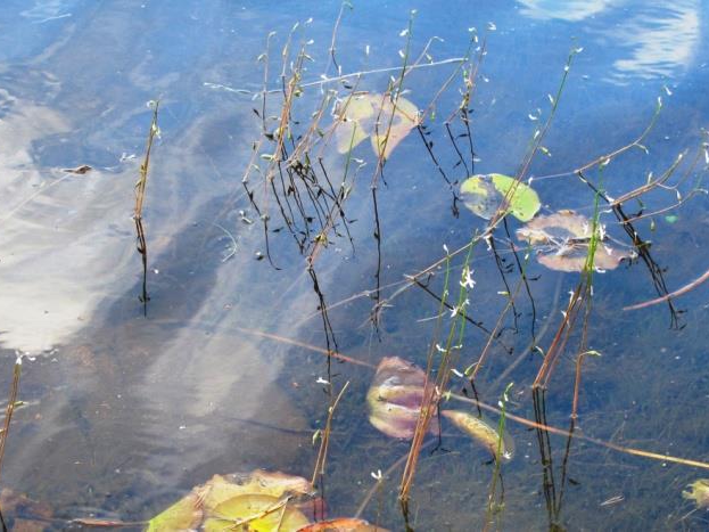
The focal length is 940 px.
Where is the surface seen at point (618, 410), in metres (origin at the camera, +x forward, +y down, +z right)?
(1.81, 0.28, 0.51)

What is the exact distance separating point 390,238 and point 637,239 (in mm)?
591

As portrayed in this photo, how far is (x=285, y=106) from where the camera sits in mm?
2495

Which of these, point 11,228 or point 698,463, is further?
point 11,228

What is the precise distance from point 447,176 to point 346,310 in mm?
573

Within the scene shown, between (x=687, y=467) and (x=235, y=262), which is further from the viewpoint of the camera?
(x=235, y=262)

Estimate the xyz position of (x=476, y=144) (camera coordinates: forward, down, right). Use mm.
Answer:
(2534, -329, 329)

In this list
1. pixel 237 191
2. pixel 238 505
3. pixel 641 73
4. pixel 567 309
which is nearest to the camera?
pixel 238 505

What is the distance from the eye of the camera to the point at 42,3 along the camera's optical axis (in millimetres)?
3095

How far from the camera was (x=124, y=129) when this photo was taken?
2.54 metres

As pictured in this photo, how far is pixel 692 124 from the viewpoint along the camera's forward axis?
260 centimetres

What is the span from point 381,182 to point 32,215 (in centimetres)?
84

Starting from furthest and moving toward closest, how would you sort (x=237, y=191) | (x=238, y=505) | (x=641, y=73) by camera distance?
(x=641, y=73)
(x=237, y=191)
(x=238, y=505)

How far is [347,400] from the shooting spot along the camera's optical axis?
1830mm

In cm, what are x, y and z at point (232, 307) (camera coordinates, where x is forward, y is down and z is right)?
(204, 9, -26)

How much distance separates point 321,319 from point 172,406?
37cm

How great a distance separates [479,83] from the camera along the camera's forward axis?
9.10 feet

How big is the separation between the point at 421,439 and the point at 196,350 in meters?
0.52

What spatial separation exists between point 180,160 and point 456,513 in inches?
48.9

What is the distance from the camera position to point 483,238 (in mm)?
2213

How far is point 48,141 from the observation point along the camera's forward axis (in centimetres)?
250

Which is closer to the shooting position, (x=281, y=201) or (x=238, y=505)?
(x=238, y=505)

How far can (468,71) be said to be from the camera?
9.22 ft
